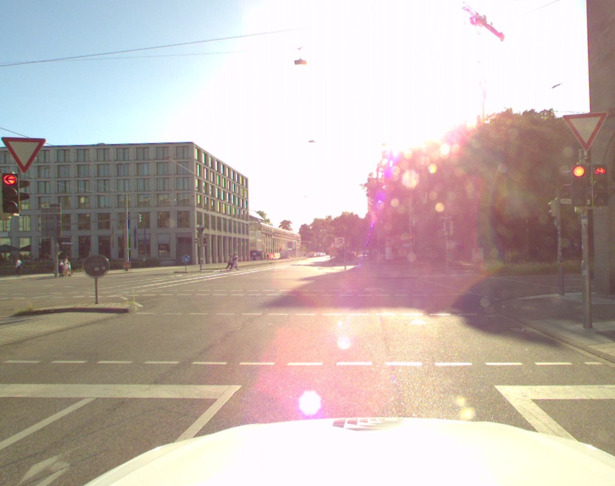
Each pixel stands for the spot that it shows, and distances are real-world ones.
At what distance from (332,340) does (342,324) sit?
1778 millimetres

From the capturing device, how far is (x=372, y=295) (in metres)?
15.8

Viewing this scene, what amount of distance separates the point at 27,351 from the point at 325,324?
5.27m

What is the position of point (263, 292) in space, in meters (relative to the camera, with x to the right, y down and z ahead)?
(-1.61, 1.95, 17.73)

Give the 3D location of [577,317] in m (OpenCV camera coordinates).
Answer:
(6.03, 1.63, 9.07)

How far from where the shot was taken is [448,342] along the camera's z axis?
24.4ft

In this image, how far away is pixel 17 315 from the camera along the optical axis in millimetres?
12585

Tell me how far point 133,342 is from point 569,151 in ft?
142

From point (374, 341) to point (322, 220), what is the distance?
72.3 m

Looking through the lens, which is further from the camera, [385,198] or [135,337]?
[385,198]

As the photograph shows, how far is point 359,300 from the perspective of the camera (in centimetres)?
1442

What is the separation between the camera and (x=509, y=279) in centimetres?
2091

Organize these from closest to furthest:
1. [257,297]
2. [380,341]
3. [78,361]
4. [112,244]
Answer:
[78,361] → [380,341] → [257,297] → [112,244]

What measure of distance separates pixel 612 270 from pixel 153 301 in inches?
573

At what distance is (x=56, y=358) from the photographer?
280 inches

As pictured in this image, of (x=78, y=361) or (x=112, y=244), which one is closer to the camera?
(x=78, y=361)

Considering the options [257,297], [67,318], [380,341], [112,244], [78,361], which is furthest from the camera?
[112,244]

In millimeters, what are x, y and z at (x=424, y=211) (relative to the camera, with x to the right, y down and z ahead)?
(12035, -3200, 43478)

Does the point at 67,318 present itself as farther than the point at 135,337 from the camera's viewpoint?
Yes

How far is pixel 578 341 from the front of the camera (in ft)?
22.9

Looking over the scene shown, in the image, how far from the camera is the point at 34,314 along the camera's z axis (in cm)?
1255

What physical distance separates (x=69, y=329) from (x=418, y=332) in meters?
7.24

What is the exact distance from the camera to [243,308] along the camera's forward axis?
12.9 m
